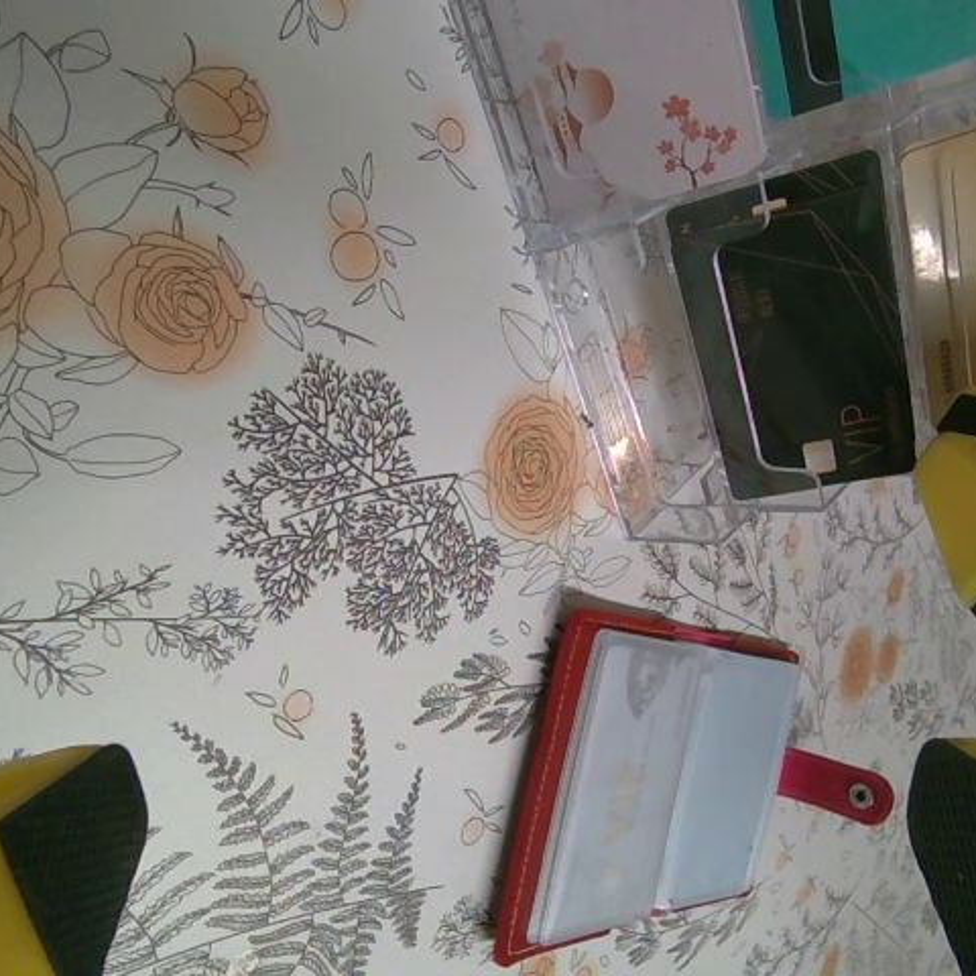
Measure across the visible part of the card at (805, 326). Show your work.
True span ~ 5.4 cm
Endpoints: (696, 347), (898, 309)
Apparent span = sqrt((898 - 696)**2 + (347 - 309)**2) = 206 px
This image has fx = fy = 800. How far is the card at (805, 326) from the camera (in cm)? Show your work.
Distance = focal length * true span / apparent span = 800 * 5.4 / 206 = 21.0 cm
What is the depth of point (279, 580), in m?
0.173
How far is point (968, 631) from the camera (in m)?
0.526
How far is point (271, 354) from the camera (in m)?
0.166
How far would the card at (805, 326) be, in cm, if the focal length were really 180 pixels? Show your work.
Distance = focal length * true span / apparent span = 180 * 5.4 / 206 = 4.7 cm
